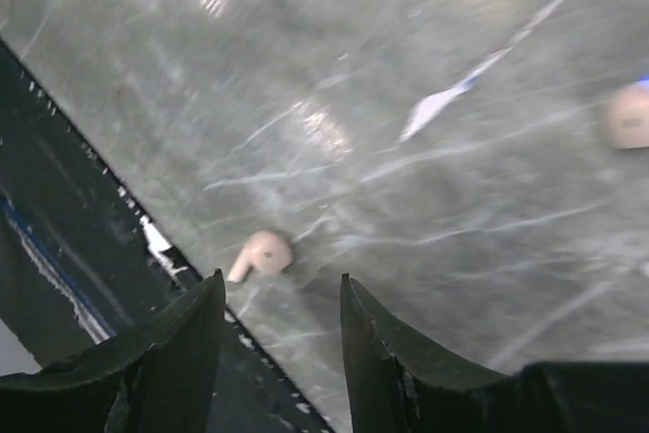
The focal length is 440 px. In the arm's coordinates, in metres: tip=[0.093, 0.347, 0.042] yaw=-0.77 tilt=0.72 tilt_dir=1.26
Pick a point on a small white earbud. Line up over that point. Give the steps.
Small white earbud: at (267, 252)
Spot straight below the gripper: (311, 262)
Gap right in the image ≈ -0.015 m
Gap up in the image ≈ 0.005 m
Image right, in the arm's axes = (cos(yaw), sin(yaw)) = (cos(-0.77), sin(-0.77)) = (0.718, -0.696)
Image up, in the arm's axes = (-sin(yaw), cos(yaw)) = (0.696, 0.718)
Move = gap right × image right + gap up × image up = -0.015 × (0.718, -0.696) + 0.005 × (0.696, 0.718) = (-0.007, 0.014) m
Goal = tip + move = (0.093, 0.347) + (-0.007, 0.014) = (0.086, 0.361) m
Length of the move = √((-0.007)² + 0.014²) = 0.016 m
Already lined up (within 0.02 m)? 0.016 < 0.02, so yes
